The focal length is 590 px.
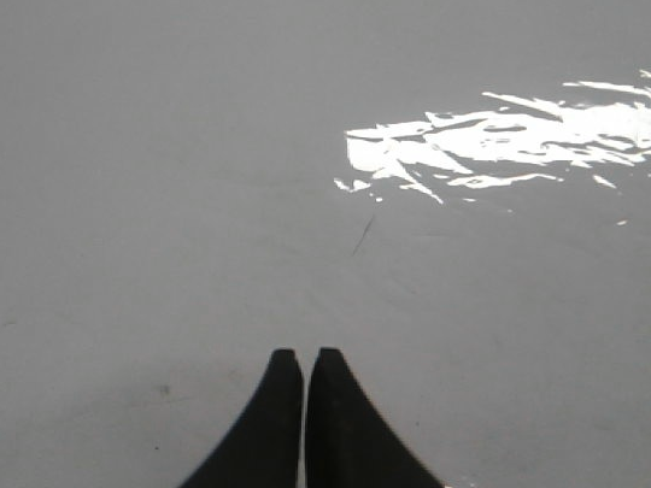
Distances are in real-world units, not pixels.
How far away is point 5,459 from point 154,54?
16.2cm

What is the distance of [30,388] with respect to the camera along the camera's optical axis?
20.0 cm

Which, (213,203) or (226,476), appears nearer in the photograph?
(226,476)

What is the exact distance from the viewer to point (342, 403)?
93mm

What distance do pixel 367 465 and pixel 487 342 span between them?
0.448 ft

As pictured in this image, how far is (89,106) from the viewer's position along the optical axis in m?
0.239

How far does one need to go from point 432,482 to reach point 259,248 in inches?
5.88

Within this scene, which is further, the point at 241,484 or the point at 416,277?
the point at 416,277

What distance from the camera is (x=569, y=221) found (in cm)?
21.8

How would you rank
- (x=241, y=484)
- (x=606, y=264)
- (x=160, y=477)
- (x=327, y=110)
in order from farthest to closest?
(x=327, y=110)
(x=606, y=264)
(x=160, y=477)
(x=241, y=484)

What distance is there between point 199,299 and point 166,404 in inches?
1.43

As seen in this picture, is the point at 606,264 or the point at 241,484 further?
the point at 606,264

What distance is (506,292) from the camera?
210mm

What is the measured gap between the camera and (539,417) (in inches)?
7.67

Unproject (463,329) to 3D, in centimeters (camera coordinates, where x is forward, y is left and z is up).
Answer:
(20.5, -4.7, -2.9)

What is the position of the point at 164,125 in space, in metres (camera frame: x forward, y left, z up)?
(0.235, 0.064, 0.047)

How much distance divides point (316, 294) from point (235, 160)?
0.062 meters

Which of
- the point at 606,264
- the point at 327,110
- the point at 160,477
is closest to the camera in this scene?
the point at 160,477

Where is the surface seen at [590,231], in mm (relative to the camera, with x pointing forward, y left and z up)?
(216, -94, 4)

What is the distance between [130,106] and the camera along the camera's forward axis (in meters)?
0.238

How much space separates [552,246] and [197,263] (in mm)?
127

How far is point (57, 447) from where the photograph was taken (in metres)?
0.194

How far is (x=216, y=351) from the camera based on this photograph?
0.204m
